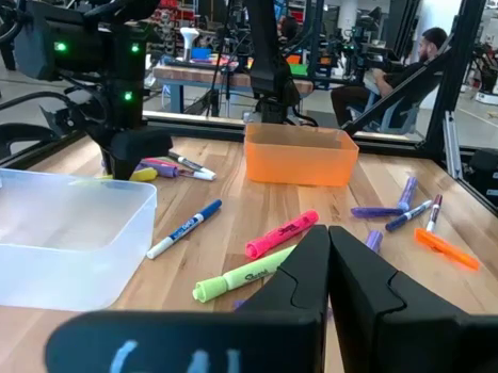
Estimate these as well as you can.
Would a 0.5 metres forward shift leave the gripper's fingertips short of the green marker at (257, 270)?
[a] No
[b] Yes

[a] No

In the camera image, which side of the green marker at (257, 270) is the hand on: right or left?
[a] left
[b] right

[b] right

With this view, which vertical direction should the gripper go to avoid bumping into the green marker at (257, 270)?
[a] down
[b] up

[b] up

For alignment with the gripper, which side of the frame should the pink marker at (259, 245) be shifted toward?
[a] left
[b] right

[b] right

